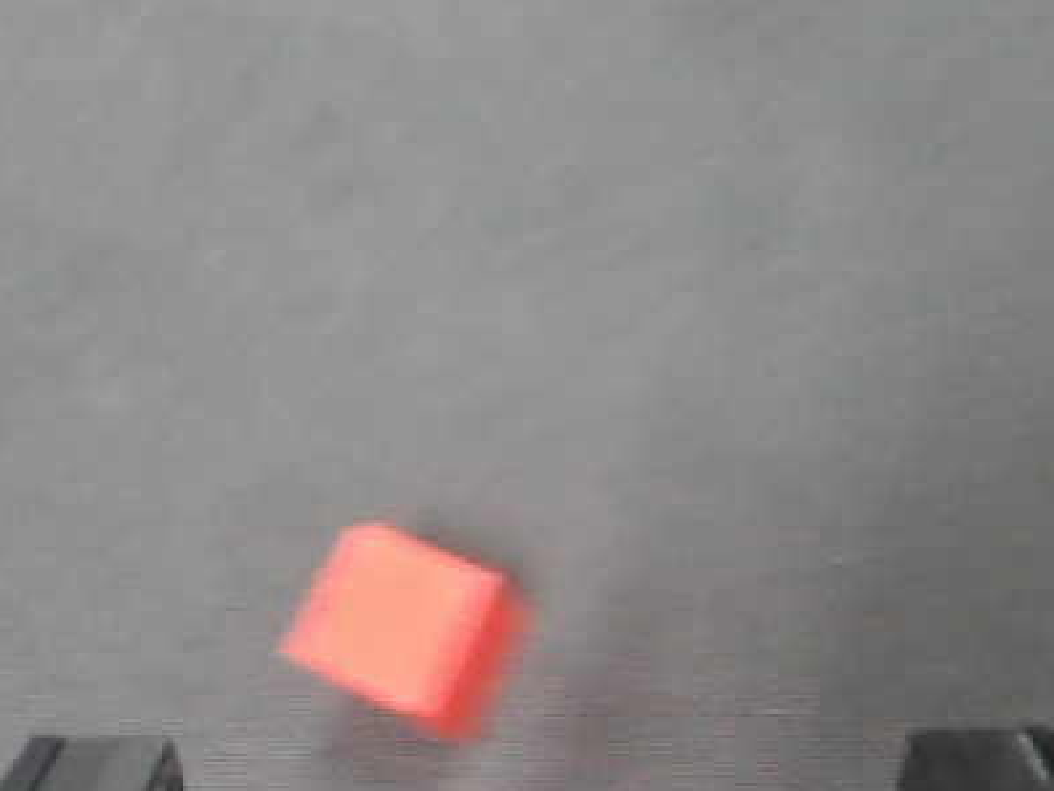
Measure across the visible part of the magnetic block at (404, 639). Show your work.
True size ≈ 3.7 cm
Edge pixels: (373, 701), (450, 552)
Apparent size = √((450 − 373)² + (701 − 552)²) = 168 px
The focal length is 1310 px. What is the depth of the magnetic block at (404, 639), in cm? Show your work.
Depth = focal length × true size / apparent size = 1310 × 3.7 / 168 = 28.9 cm
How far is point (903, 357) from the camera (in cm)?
32.7
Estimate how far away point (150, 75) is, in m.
0.412
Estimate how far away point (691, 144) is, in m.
0.364
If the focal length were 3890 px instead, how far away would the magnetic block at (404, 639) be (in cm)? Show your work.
Depth = focal length × true size / apparent size = 3890 × 3.7 / 168 = 85.7 cm
